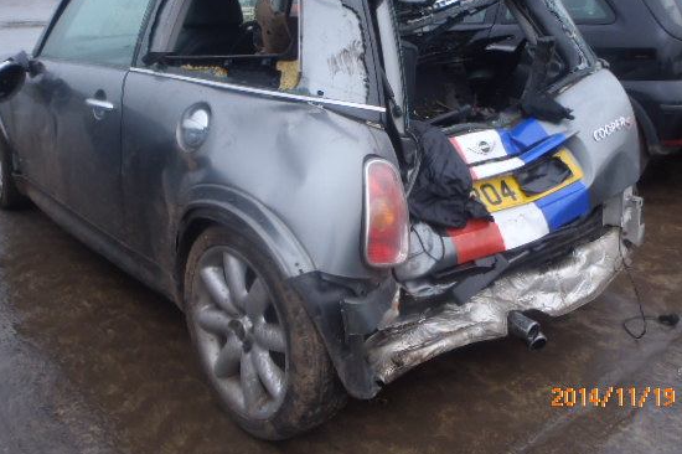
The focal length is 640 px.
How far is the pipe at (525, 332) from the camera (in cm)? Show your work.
Edges: (508, 315), (545, 344)
Physical size ≈ 13.9 cm
Size in pixels = √((545 - 508)² + (344 - 315)²) = 47 px
Distance = focal length × physical size / size in pixels = 640 × 13.9 / 47 = 189.3 cm
